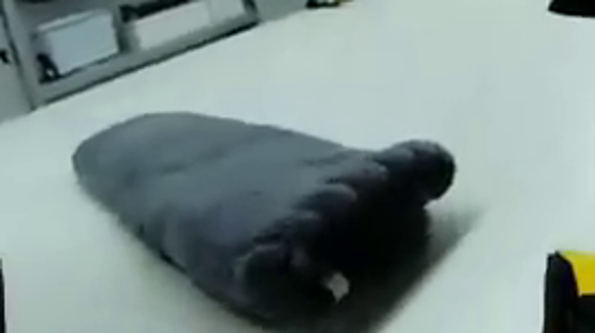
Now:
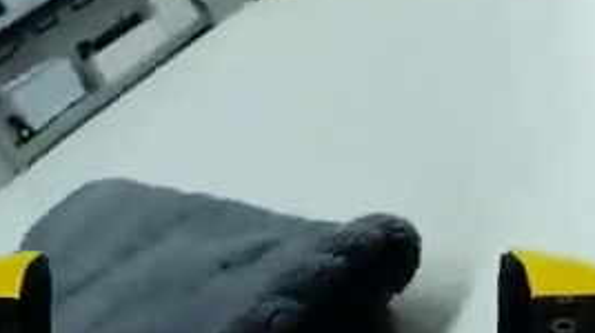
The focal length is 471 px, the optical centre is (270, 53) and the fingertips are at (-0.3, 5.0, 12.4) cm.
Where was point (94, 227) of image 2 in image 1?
[164, 140]
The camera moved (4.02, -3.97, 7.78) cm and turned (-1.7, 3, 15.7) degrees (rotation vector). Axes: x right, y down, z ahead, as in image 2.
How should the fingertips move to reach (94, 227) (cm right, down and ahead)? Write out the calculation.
In image 1: (164, 140)
Lens distortion: too large to triangulate
Estimated depth: about 28.8 cm
Right of the camera: about -12.0 cm
Down from the camera: about 11.8 cm
From the fingertips = (right, down, depth) - fingertips = (-12.0, 11.8, 28.8) - (-0.3, 5.0, 12.4) = (-11.7, 6.8, 16.4) cm
Between the fingers? no
